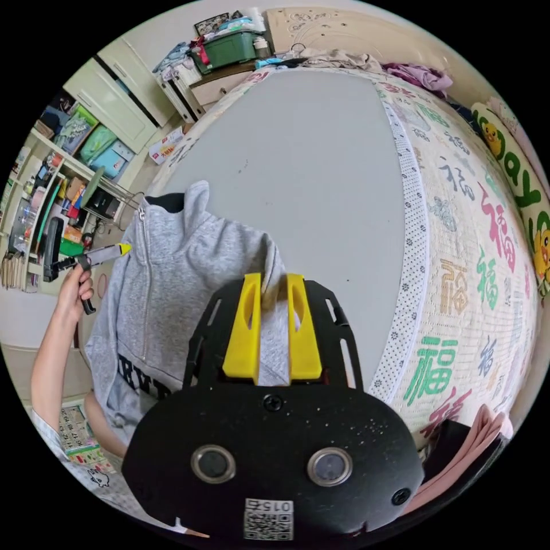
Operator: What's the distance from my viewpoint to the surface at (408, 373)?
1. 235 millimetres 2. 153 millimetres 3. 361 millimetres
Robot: 2.
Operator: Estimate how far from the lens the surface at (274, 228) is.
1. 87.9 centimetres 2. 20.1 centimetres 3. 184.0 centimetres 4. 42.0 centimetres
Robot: 2.
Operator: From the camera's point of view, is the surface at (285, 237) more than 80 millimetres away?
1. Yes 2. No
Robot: 1.
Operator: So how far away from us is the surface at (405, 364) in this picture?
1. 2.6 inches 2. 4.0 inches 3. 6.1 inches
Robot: 3.
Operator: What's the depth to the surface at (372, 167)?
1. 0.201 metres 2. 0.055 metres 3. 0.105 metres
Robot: 1.
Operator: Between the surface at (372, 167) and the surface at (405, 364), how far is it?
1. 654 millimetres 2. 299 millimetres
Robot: 2.
